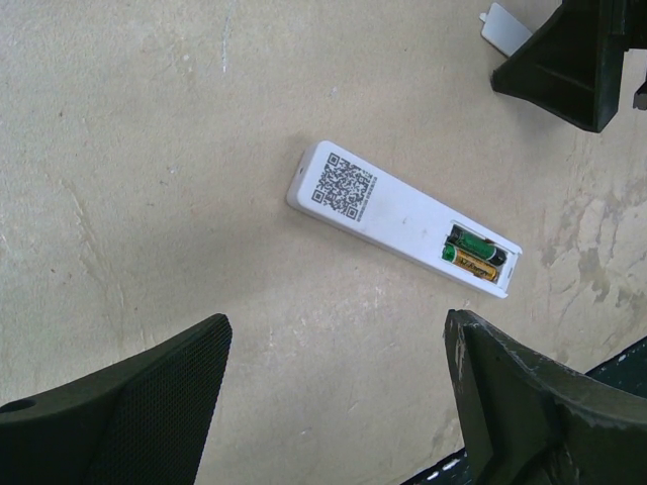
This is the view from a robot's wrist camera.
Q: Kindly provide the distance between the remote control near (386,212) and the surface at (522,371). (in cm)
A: approx 14.4 centimetres
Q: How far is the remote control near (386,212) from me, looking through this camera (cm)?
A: I'd estimate 22.4 centimetres.
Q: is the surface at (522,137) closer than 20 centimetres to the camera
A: no
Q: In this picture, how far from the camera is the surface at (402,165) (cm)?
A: 25.0 centimetres from the camera.
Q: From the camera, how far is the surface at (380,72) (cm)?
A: 24.2 centimetres or so.
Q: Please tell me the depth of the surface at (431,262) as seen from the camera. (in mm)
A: About 237 millimetres from the camera.
